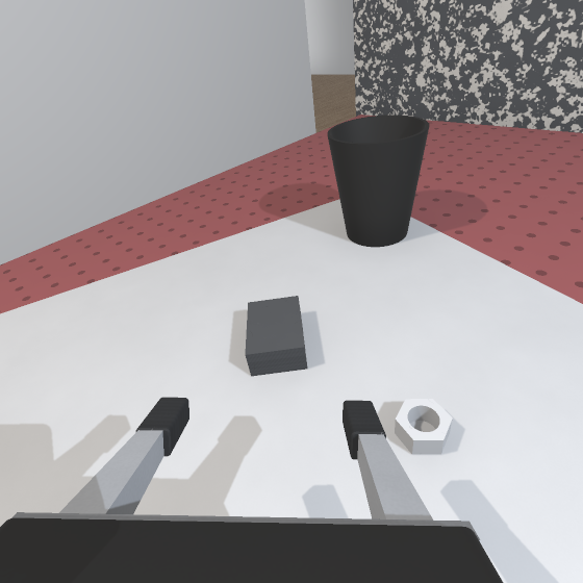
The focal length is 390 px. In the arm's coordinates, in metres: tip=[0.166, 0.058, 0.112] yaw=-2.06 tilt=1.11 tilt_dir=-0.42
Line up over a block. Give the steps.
Block: at (275, 336)
Where the gripper would land if lowered straight down: (292, 507)
Error right in the image: about -0.010 m
Error up in the image: about 0.101 m
Image right, in the arm's axes = (cos(yaw), sin(yaw)) = (cos(-2.06), sin(-2.06)) = (-0.470, -0.883)
Image up, in the arm's axes = (-sin(yaw), cos(yaw)) = (0.883, -0.470)
Move = error right * image right + error up * image up = -0.010 * (-0.470, -0.883) + 0.101 * (0.883, -0.470) = (0.094, -0.039) m
New position = tip + move = (0.166, 0.058) + (0.094, -0.039) = (0.260, 0.019) m
Length of the move = sqrt(0.094^2 + (-0.039)^2) = 0.102 m
Lined up to begin with (within 0.02 m)? 0.102 >= 0.02, so no
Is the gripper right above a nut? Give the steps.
Nut: at (428, 415)
Where the gripper would land if lowered straight down: (292, 507)
Error right in the image: about 0.077 m
Error up in the image: about 0.043 m
Image right, in the arm's axes = (cos(yaw), sin(yaw)) = (cos(-2.06), sin(-2.06)) = (-0.470, -0.883)
Image up, in the arm's axes = (-sin(yaw), cos(yaw)) = (0.883, -0.470)
Move = error right * image right + error up * image up = 0.077 * (-0.470, -0.883) + 0.043 * (0.883, -0.470) = (0.002, -0.088) m
New position = tip + move = (0.166, 0.058) + (0.002, -0.088) = (0.168, -0.030) m
Length of the move = sqrt(0.002^2 + (-0.088)^2) = 0.088 m
Lined up (within 0.02 m)? 0.088 >= 0.02, so no
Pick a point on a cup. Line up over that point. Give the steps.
Cup: at (378, 175)
Where the gripper would land if lowered straight down: (292, 507)
Error right in the image: about 0.080 m
Error up in the image: about 0.229 m
Image right, in the arm's axes = (cos(yaw), sin(yaw)) = (cos(-2.06), sin(-2.06)) = (-0.470, -0.883)
Image up, in the arm's axes = (-sin(yaw), cos(yaw)) = (0.883, -0.470)
Move = error right * image right + error up * image up = 0.080 * (-0.470, -0.883) + 0.229 * (0.883, -0.470) = (0.165, -0.178) m
New position = tip + move = (0.166, 0.058) + (0.165, -0.178) = (0.331, -0.120) m
Length of the move = sqrt(0.165^2 + (-0.178)^2) = 0.243 m
Lined up to begin with (within 0.02 m)? 0.243 >= 0.02, so no
